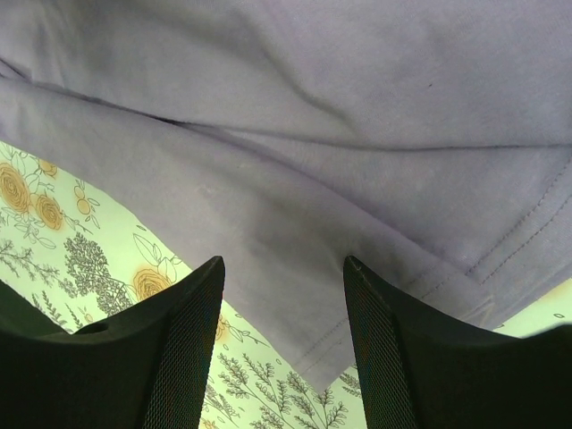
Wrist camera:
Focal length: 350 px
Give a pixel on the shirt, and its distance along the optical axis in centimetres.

331,349, 18.4 centimetres

